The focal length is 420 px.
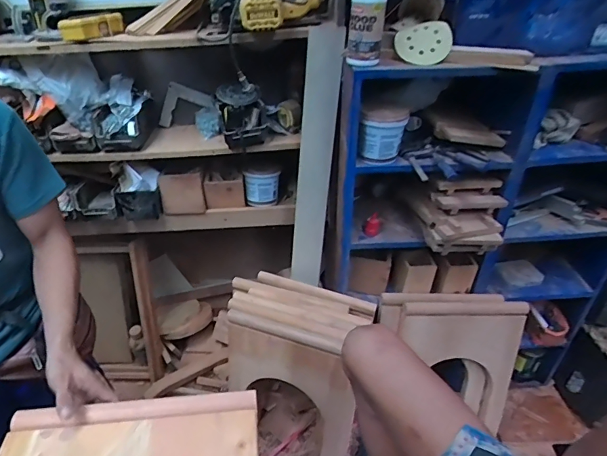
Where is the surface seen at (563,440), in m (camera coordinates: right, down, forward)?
(0.862, 0.710, 1.498)

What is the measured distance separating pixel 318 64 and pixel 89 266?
109.0 cm

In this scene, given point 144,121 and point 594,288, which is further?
point 594,288

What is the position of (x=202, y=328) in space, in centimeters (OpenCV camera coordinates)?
(-40.5, 40.1, 166.5)

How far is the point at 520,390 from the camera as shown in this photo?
1.631 m

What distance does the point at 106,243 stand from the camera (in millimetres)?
1416

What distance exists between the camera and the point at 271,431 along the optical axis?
1488mm

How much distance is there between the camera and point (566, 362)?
153.6cm

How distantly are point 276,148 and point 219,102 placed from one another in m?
0.204

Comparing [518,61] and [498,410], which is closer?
[518,61]

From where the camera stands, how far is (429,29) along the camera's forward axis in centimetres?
96.4

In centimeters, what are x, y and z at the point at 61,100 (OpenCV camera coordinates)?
(-66.6, -35.2, 111.0)

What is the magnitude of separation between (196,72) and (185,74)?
0.164 feet

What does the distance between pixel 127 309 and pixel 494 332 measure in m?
1.274

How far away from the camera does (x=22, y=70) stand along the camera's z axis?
1.076m

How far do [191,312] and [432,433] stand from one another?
4.252 feet

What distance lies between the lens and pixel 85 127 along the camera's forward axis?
1171 millimetres

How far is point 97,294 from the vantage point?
5.089ft

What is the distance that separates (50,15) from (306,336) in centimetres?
105.4

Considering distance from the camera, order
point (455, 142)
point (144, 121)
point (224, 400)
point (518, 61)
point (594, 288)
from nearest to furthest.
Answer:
point (224, 400) → point (518, 61) → point (455, 142) → point (144, 121) → point (594, 288)

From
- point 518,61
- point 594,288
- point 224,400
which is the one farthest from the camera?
point 594,288

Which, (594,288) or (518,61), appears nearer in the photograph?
(518,61)

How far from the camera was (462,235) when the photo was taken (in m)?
1.080
